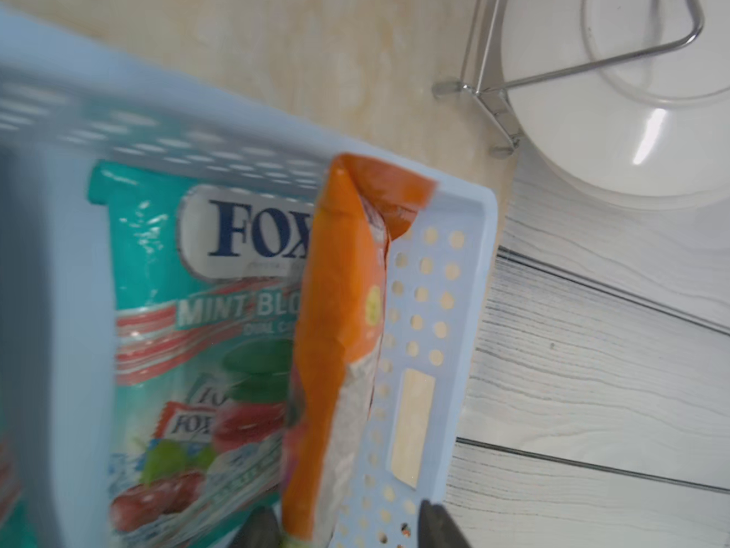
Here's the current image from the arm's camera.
Query: Next: depth of the teal plastic candy bag at (193,350) minus depth of the spot at (106,170).
Result: 0.025 metres
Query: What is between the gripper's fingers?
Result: an orange packet
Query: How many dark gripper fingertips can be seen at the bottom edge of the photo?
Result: two
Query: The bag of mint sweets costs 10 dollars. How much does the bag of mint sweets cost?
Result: The bag of mint sweets costs 10 dollars.
Query: Between the spot at (102,232) and the teal plastic candy bag at (193,350), how far is it?
Result: 0.047 metres
Query: distance the upended orange bag at (338,320) and the spot at (390,17)
Result: 0.200 metres
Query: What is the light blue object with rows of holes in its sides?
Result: a plastic basket
Query: Can you tell how far the upended orange bag at (338,320) is from the camera?
Result: 0.077 metres
